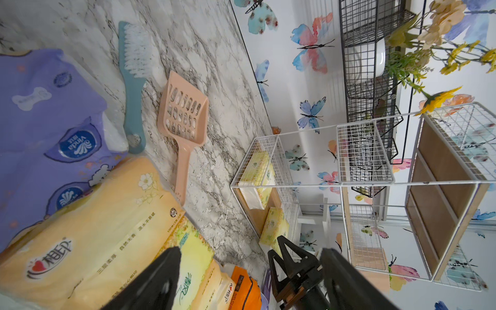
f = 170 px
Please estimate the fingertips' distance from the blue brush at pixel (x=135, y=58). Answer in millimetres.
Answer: About 269 mm.
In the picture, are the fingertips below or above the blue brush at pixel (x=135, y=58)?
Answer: Below.
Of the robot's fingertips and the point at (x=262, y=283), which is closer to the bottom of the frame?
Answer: The point at (x=262, y=283).
